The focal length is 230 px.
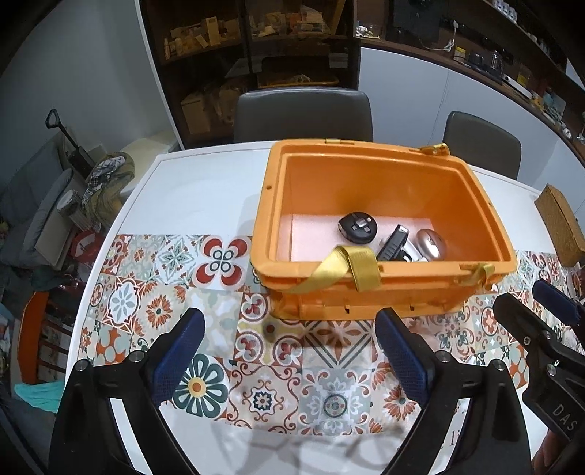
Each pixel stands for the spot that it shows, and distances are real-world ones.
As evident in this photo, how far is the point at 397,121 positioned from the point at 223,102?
0.820 m

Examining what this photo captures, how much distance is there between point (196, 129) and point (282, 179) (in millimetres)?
1056

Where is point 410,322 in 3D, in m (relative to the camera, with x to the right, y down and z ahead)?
(0.171, 0.106, 0.276)

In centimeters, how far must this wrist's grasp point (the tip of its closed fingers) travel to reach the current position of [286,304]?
15.1

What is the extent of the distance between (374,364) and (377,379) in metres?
0.023

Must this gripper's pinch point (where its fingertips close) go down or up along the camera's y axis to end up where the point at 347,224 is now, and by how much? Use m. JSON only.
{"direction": "up", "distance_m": 0.071}

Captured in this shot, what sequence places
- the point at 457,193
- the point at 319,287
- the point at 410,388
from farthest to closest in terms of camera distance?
the point at 457,193
the point at 319,287
the point at 410,388

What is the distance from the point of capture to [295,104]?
50.6 cm

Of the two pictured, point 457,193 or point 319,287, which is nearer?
point 319,287

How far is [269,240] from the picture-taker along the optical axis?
0.198 meters

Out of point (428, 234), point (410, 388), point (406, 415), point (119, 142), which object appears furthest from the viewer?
point (119, 142)

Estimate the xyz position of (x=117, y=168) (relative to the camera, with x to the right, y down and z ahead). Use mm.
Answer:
(-950, -440, 914)

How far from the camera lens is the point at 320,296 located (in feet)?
0.796

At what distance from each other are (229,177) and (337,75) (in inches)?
34.72

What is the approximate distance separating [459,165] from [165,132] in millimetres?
1578

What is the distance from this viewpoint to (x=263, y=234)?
193mm

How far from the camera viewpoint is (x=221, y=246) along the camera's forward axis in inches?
14.43

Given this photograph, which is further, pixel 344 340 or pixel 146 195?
pixel 146 195

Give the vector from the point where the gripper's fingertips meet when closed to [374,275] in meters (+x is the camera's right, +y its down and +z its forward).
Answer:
(0.064, -0.015, 0.031)

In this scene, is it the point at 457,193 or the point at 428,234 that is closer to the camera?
the point at 457,193

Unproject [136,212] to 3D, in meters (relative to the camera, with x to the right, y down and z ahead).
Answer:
(-0.360, -0.086, 0.436)

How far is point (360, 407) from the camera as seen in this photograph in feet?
0.732

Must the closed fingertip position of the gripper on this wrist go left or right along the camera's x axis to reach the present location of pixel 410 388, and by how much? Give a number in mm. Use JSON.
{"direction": "right", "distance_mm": 49}

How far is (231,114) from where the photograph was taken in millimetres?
962

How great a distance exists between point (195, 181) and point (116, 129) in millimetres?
1445

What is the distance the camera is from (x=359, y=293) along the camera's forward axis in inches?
9.15

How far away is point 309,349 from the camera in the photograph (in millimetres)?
271
